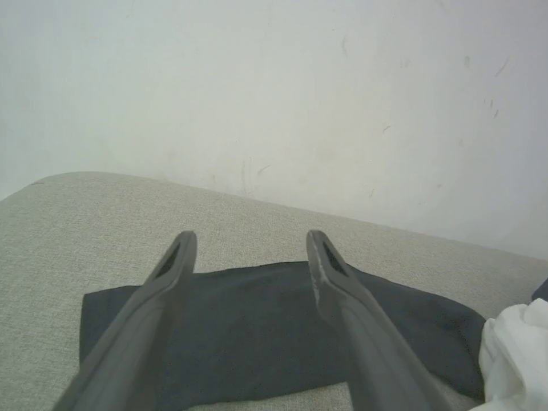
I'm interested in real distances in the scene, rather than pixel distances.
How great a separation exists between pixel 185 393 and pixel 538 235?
2.634ft

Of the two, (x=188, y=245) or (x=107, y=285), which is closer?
(x=188, y=245)

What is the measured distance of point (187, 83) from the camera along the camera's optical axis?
0.471 metres

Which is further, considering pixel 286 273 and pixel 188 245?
pixel 286 273

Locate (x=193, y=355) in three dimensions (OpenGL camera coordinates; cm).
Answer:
(-5.5, -10.2, -19.1)

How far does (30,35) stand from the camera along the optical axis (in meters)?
0.425

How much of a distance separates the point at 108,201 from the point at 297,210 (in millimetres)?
259

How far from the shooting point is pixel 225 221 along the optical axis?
0.345m

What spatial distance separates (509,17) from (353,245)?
43.2 centimetres

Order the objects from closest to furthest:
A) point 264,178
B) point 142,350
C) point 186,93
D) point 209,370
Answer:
point 142,350
point 209,370
point 186,93
point 264,178

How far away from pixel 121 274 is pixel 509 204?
0.720 m

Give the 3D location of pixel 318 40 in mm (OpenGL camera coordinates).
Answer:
(69, 259, -439)

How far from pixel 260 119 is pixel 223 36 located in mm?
144

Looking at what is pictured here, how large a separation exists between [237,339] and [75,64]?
0.522 metres

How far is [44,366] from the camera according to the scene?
0.166 metres

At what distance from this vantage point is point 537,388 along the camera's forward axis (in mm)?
159

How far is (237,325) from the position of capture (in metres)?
0.216

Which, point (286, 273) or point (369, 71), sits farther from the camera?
point (369, 71)

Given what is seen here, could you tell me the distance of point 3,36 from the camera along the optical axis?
16.68 inches

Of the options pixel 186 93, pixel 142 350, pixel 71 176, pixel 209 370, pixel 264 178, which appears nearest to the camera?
pixel 142 350

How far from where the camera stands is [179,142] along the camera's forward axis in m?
0.526

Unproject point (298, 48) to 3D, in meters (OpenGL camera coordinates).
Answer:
(0.038, 0.250, -0.445)

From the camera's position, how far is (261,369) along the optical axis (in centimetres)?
19.3
